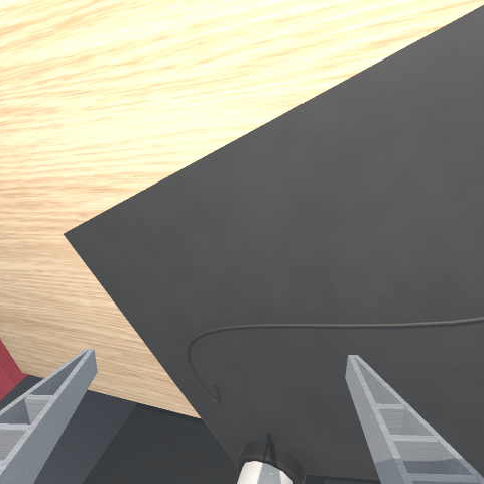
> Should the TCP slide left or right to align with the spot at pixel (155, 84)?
left
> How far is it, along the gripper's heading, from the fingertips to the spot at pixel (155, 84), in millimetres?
182
